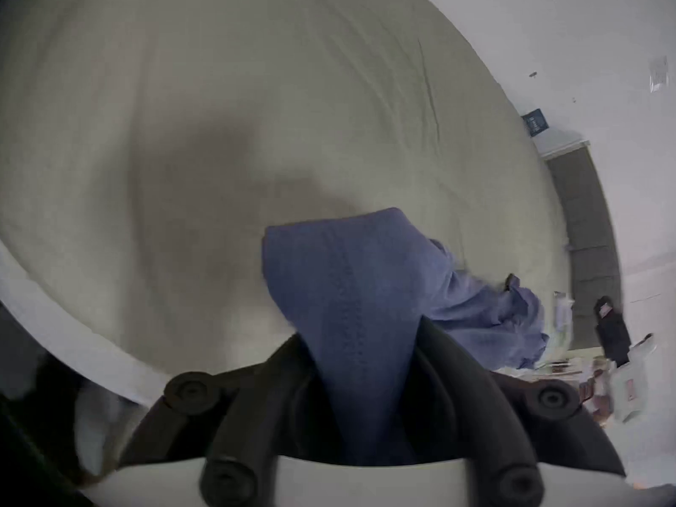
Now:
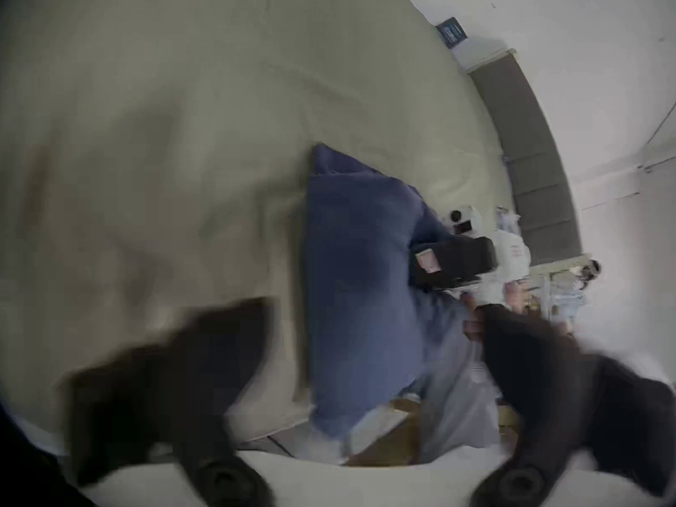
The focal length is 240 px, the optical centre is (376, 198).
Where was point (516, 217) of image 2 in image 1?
[571, 302]
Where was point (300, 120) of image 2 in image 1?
[457, 228]
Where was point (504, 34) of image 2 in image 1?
[581, 127]
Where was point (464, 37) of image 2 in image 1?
[546, 127]
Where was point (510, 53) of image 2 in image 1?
[584, 145]
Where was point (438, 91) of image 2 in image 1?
[524, 191]
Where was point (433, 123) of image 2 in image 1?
[518, 221]
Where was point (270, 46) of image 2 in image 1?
[443, 175]
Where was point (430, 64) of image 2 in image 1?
[520, 165]
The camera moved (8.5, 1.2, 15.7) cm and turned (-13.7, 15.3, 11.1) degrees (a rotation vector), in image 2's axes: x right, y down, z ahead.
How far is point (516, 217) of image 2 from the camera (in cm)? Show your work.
Same point in image 1: (571, 302)
Lens distortion: too large to triangulate
Depth: about 89.2 cm
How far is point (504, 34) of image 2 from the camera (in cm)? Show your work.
Same point in image 1: (581, 127)
Lens distortion: too large to triangulate
Depth: about 101.3 cm
